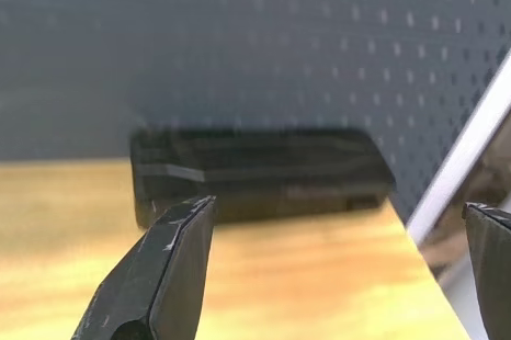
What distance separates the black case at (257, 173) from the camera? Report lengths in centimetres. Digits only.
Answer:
31.7
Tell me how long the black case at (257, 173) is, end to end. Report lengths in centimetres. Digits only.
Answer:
19.9
